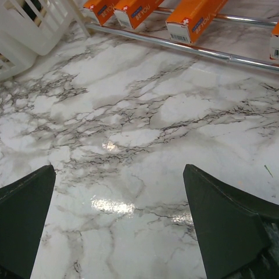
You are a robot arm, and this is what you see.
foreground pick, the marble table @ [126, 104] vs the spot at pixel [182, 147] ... The spot at pixel [182, 147].
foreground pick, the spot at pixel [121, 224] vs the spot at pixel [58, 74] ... The spot at pixel [121, 224].
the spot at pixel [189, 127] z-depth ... 282 mm.
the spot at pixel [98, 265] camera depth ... 249 mm.
